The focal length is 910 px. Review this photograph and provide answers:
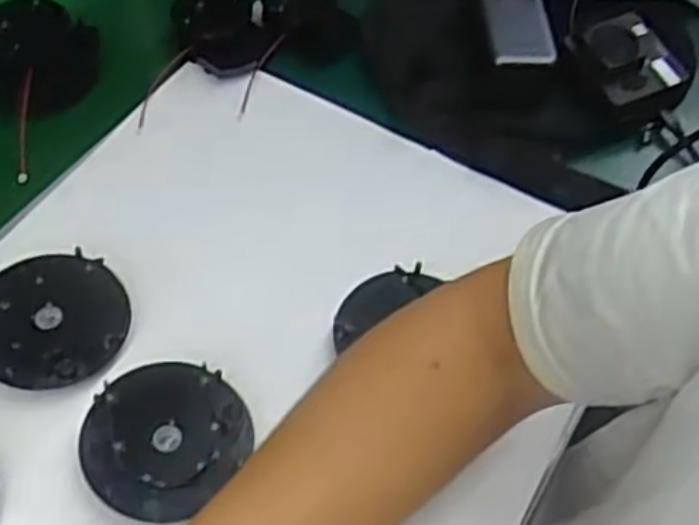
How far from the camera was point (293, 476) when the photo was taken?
1.366 ft

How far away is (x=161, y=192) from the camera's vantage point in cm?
67.6

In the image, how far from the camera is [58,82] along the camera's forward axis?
26.86 inches

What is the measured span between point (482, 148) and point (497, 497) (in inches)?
10.92

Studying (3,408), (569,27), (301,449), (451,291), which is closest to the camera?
(301,449)

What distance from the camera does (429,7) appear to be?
781 mm

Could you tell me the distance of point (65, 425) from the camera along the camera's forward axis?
0.515m

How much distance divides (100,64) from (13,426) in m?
0.312

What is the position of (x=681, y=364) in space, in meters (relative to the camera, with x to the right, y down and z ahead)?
(0.137, 0.042, 0.376)

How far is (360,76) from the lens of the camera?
0.711m

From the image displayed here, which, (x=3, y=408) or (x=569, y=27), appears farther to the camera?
(x=569, y=27)

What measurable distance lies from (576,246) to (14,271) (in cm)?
34.8

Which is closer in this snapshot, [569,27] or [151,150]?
[151,150]

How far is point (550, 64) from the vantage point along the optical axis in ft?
2.297

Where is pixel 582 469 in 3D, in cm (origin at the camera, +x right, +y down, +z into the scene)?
(14.3, 12.7, 56.0)

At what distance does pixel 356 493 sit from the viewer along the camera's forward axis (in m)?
0.419

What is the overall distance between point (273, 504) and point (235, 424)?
0.118 metres

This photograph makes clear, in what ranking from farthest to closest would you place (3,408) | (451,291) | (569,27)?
(569,27), (3,408), (451,291)

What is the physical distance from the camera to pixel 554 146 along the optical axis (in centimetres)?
69.5

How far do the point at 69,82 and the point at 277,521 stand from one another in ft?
1.366

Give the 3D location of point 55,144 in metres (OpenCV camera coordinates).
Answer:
(-0.227, -0.091, 0.701)

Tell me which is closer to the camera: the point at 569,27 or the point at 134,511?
the point at 134,511

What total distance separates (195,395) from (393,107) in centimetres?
28.3
